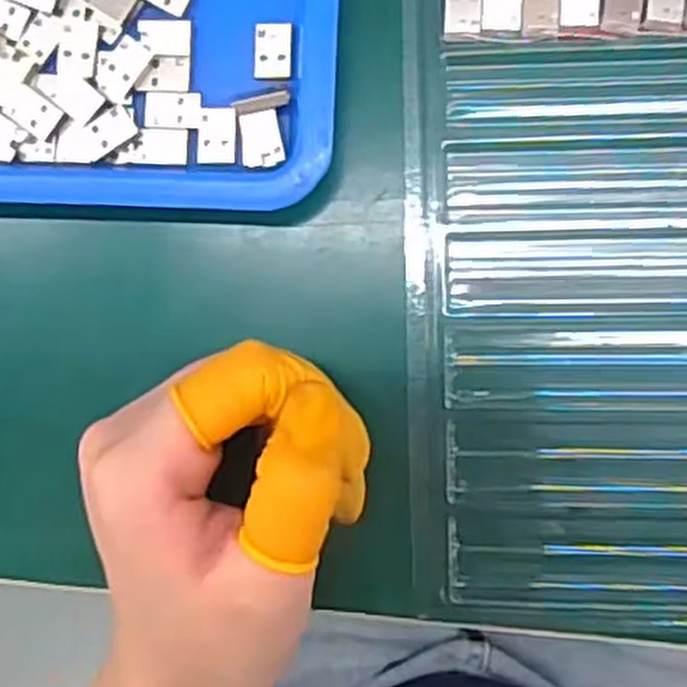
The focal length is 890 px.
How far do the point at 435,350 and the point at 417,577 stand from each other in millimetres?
70

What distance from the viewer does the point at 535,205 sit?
0.28 metres

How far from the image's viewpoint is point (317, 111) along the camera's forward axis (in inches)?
10.25

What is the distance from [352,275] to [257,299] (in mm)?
32

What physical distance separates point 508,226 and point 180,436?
0.13 m

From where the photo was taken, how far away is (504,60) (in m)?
0.28

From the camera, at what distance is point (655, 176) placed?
0.28 meters

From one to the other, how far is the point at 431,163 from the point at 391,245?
0.03 metres

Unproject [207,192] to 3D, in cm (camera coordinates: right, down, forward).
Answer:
(-4.3, -4.9, 27.5)

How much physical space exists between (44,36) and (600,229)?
7.59 inches

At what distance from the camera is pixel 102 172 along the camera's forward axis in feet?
0.92

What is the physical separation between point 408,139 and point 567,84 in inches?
2.11

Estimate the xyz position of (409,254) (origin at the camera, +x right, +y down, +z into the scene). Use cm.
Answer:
(2.1, -3.0, 28.3)

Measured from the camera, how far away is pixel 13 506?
0.973ft

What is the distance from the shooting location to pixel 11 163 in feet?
0.92

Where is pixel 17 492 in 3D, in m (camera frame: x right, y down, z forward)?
(-0.107, 0.047, 0.295)

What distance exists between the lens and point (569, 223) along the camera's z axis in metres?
0.28

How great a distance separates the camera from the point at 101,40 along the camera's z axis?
278mm
